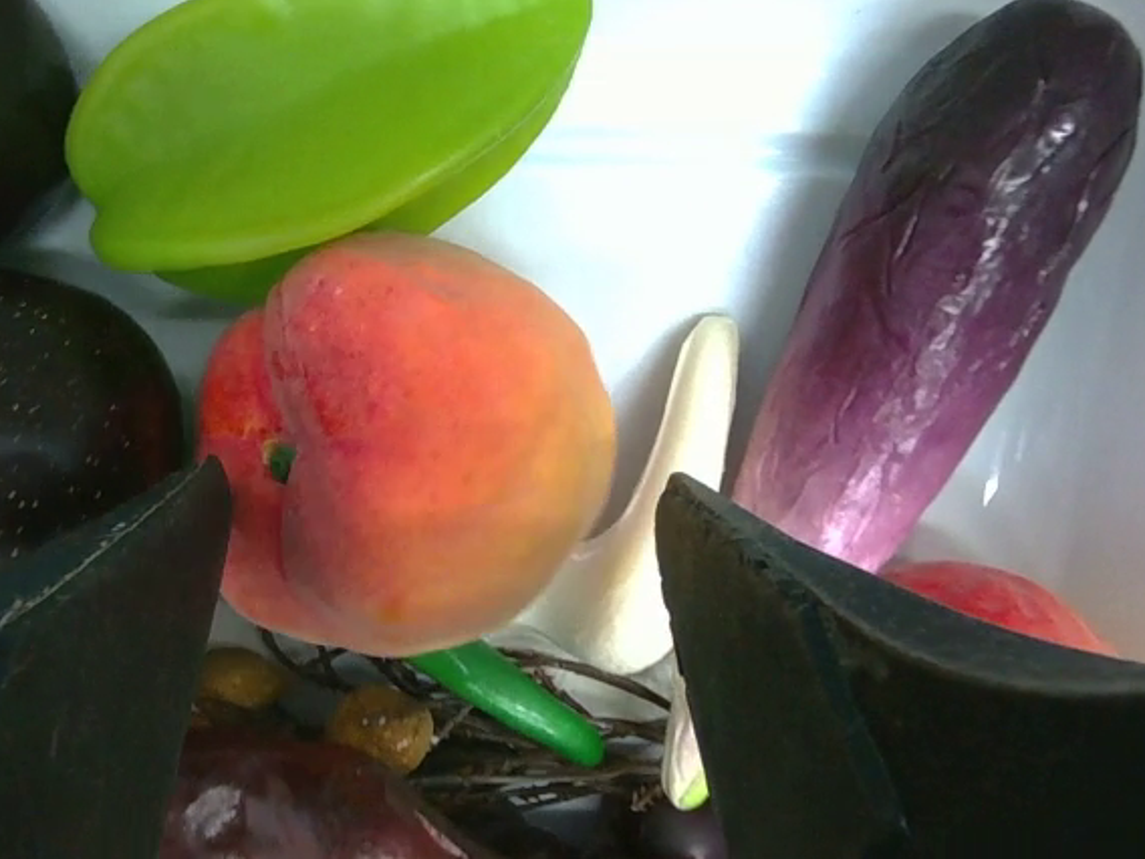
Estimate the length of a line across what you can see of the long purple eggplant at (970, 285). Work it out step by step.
Physical size ~ 4.3 cm
Edges: (836, 213), (1044, 325)
Size in the image = sqrt((1044 - 836)**2 + (325 - 213)**2) = 236 px
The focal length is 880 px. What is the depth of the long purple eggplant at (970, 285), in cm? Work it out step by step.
Depth = focal length * physical size / size in the image = 880 * 4.3 / 236 = 16.0 cm
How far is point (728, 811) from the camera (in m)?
0.110
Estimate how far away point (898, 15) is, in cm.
17.3
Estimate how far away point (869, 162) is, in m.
0.164
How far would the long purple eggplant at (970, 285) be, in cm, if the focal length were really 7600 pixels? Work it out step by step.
Depth = focal length * physical size / size in the image = 7600 * 4.3 / 236 = 138.5 cm
